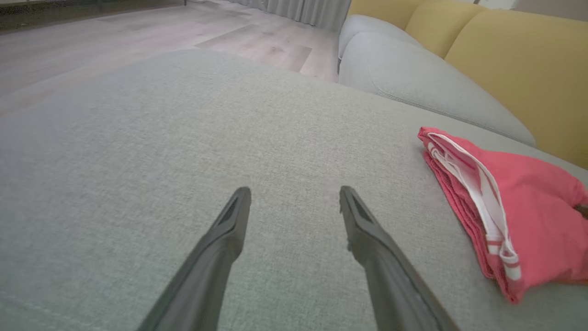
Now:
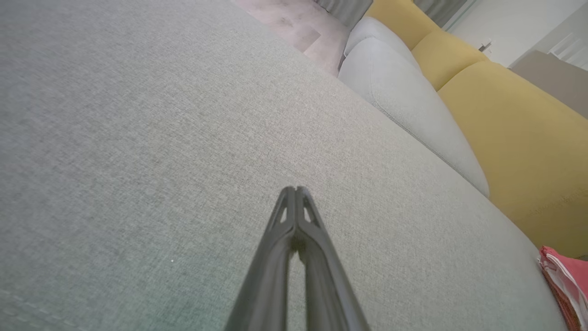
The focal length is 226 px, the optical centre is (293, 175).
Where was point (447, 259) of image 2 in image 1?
hidden
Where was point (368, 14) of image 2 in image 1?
[351, 13]
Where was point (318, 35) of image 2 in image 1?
[309, 49]
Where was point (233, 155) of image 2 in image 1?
[249, 176]
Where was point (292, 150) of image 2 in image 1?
[300, 157]
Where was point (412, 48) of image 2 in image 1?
[405, 27]
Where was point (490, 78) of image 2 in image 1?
[494, 25]
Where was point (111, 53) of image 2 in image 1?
[134, 126]
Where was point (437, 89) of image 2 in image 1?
[443, 56]
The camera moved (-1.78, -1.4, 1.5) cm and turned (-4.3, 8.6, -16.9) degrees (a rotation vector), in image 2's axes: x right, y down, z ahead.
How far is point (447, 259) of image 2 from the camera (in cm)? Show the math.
Same point in image 1: hidden, so can't triangulate
Depth: about 24.0 cm
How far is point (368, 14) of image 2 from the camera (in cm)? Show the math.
Same point in image 1: (351, 13)
Lens distortion: small
With the camera's turn undone = (351, 13) rotated by (4.3, -8.6, 16.9) degrees = (366, 14)
Shift in x = 366 - 368 = -2 px, too small to triangulate
Depth: about 239.1 cm
